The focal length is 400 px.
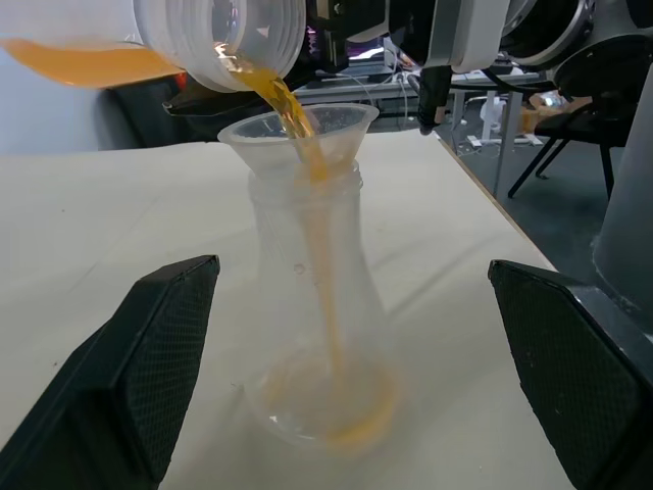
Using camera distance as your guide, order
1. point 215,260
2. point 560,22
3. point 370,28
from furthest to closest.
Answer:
point 560,22
point 370,28
point 215,260

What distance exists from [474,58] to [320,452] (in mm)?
171

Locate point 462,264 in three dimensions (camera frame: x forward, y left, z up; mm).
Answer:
(310, -106, -13)

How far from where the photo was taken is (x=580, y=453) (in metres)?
0.067

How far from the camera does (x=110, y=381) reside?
0.183ft

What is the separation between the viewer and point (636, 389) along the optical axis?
0.056m

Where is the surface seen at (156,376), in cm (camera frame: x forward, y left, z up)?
(6.6, 2.7, -2.1)

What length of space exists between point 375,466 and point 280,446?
43 mm

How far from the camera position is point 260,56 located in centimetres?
14.0

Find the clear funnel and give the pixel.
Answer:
[304,135]

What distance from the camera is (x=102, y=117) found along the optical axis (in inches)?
34.92

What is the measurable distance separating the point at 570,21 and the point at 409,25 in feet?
0.543

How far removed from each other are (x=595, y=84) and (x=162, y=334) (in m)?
0.335

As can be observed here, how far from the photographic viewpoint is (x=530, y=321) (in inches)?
3.29

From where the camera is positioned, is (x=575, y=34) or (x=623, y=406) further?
(x=575, y=34)

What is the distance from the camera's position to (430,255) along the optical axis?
325 millimetres

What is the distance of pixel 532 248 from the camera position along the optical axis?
321mm

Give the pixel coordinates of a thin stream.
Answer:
[292, 106]

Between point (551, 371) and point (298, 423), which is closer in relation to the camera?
point (551, 371)
